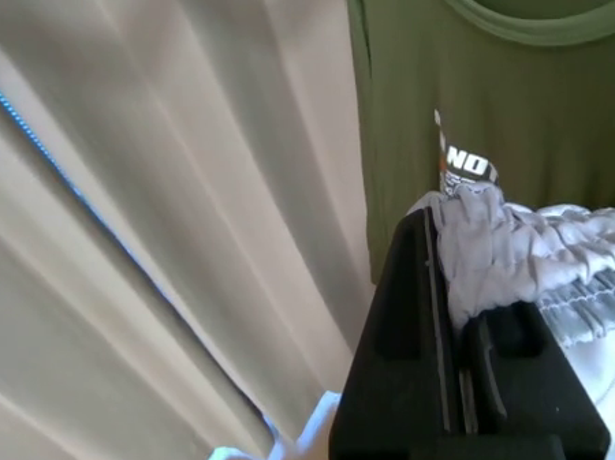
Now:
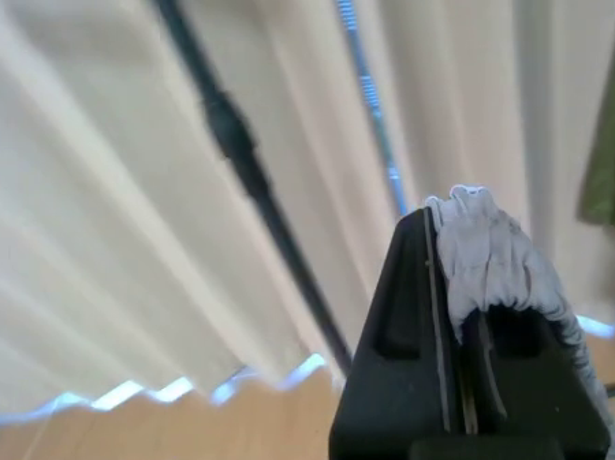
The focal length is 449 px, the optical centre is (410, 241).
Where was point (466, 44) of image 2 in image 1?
[179, 160]
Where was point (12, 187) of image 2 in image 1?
out of view
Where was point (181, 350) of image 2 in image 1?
out of view
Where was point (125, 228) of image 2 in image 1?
out of view
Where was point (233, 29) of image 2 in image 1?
out of view
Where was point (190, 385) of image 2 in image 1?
out of view
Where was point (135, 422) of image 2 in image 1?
out of view
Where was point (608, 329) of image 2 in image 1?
hidden
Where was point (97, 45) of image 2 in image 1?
out of view
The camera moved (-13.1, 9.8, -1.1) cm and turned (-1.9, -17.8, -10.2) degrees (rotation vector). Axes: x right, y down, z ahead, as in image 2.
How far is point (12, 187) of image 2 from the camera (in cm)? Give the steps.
Match in image 1: out of view, so can't triangulate
Estimated depth ≈ 57.8 cm
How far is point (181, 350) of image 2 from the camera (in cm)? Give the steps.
Match in image 1: out of view, so can't triangulate
Estimated depth ≈ 87.3 cm
